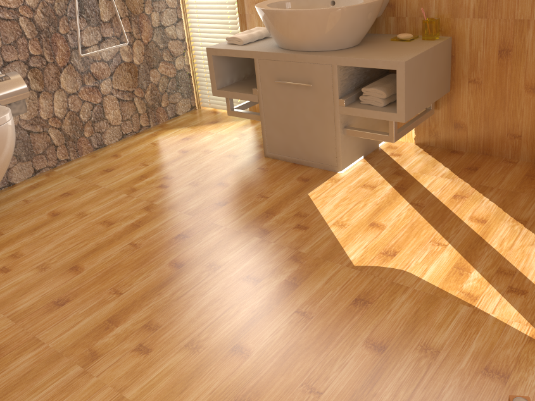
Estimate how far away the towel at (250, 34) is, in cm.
302.8
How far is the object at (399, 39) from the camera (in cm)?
268.5
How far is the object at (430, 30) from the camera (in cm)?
261.7
